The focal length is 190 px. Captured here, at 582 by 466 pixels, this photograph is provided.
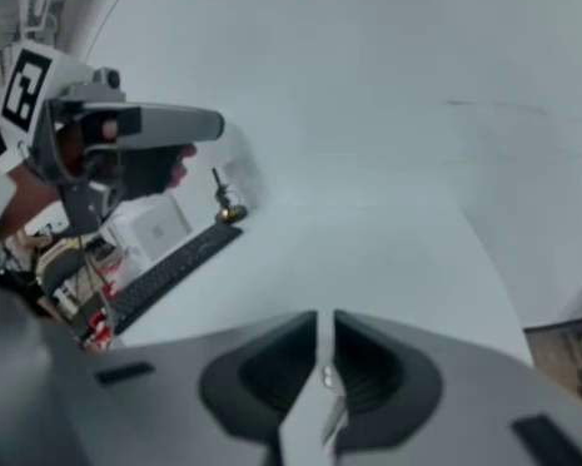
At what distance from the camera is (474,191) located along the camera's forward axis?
1.214 feet

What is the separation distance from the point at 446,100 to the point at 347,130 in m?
0.28

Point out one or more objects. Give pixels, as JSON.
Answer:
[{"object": "clip", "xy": [328, 377]}]

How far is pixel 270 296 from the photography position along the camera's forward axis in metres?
0.36

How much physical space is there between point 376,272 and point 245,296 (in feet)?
0.87

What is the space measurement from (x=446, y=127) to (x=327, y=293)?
0.50 m

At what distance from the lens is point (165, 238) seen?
0.98 meters

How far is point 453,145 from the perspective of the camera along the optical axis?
34.6 centimetres

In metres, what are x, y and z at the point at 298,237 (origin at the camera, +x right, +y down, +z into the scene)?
(0.020, 0.012, 0.513)

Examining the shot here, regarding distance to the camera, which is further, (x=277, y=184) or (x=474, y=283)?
(x=277, y=184)

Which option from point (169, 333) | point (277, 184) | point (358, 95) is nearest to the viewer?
point (169, 333)

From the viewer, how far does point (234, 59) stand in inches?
18.29

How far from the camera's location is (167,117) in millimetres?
102

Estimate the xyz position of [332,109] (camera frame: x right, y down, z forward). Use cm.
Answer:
(10.5, -33.8, 44.4)

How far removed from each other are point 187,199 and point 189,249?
0.53 m

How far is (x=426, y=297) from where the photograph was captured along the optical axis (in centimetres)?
26.0

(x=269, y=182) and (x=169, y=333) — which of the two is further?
(x=269, y=182)

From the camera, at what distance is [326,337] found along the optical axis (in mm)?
264
